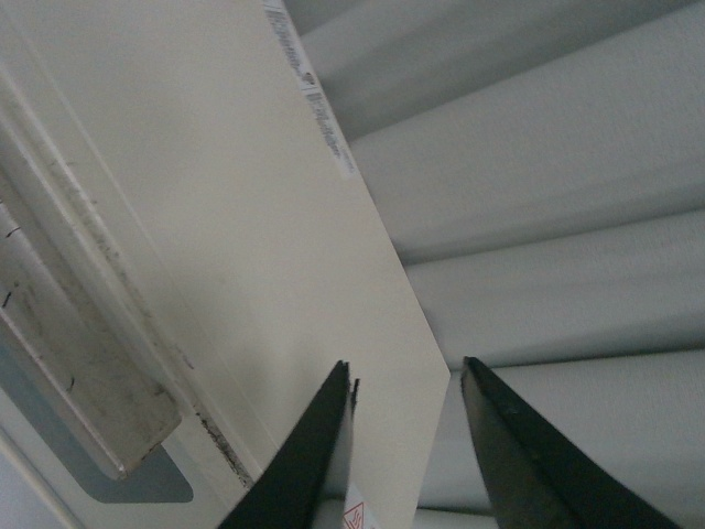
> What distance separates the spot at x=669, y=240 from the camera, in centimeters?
25.4 cm.
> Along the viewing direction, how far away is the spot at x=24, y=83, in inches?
5.0 in.
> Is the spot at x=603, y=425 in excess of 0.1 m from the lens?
Yes.
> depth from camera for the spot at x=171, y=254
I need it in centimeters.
15.4 cm.
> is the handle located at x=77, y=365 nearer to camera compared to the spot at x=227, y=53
Yes.
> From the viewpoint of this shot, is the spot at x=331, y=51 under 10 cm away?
No.
